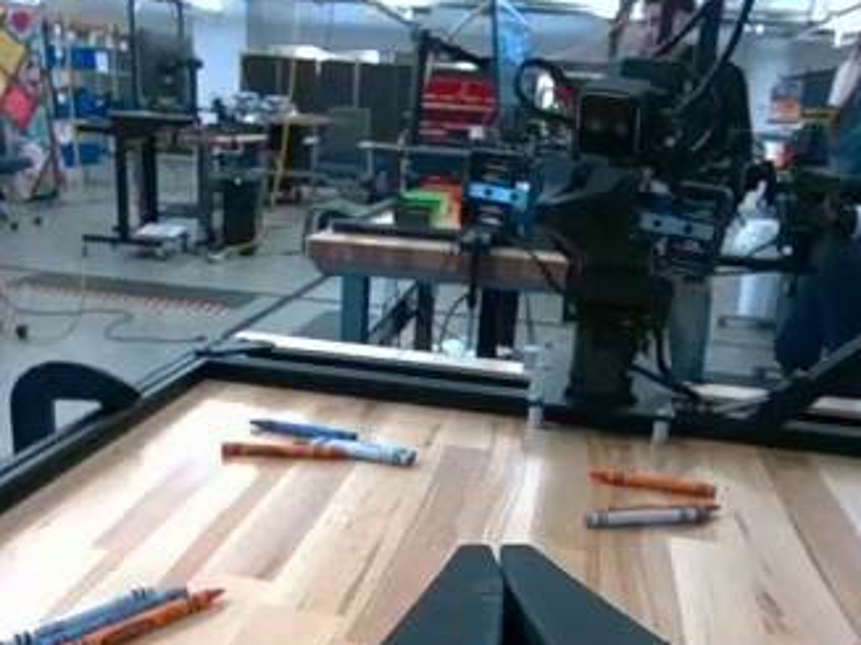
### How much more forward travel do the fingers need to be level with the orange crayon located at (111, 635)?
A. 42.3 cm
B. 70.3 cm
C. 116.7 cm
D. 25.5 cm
D

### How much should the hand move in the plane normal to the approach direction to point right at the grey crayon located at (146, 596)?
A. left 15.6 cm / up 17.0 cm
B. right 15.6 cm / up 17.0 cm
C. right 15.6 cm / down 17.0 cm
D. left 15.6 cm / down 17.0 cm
D

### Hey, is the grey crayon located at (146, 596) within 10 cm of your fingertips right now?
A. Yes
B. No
B

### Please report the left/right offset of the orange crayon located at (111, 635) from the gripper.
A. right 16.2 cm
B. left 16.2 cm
B

